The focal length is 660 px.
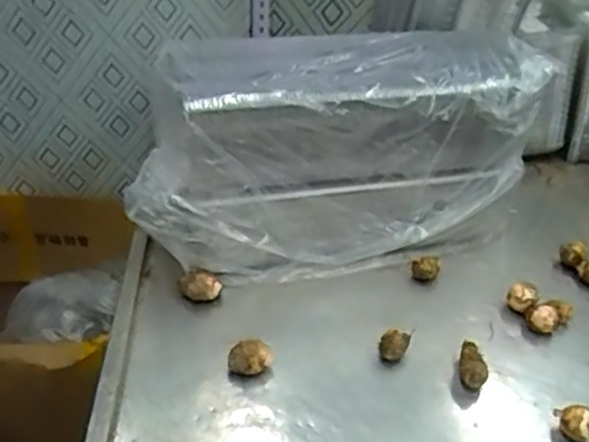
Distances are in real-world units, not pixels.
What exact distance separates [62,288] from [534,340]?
0.934 meters

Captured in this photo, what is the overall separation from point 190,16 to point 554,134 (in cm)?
68.8

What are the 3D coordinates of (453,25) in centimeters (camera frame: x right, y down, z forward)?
(21.8, -26.8, 89.6)

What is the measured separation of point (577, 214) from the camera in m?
1.007

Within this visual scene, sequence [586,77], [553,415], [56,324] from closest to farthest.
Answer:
[553,415] < [586,77] < [56,324]

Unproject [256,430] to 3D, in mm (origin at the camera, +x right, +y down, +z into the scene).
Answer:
(-40, 222, 694)

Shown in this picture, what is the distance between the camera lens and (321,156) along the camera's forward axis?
2.559 feet

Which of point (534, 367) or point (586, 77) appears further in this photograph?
point (586, 77)

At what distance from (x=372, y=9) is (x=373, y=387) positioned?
0.720m

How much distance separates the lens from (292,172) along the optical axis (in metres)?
0.785

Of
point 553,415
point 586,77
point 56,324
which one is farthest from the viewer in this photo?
point 56,324

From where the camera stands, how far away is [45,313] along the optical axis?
131.2 cm

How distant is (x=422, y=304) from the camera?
2.825ft

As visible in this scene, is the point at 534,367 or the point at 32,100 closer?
the point at 534,367

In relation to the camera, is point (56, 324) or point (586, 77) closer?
point (586, 77)

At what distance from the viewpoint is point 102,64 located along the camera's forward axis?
129.4 cm

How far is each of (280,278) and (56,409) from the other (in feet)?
1.601

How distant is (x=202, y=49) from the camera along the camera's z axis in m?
0.809

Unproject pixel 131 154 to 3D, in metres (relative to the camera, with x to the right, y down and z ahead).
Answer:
(-0.348, -0.141, 1.422)

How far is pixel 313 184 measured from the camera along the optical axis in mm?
809

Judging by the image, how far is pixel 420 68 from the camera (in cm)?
78.9

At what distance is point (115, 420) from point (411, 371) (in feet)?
1.088

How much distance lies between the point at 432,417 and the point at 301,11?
81.0 centimetres
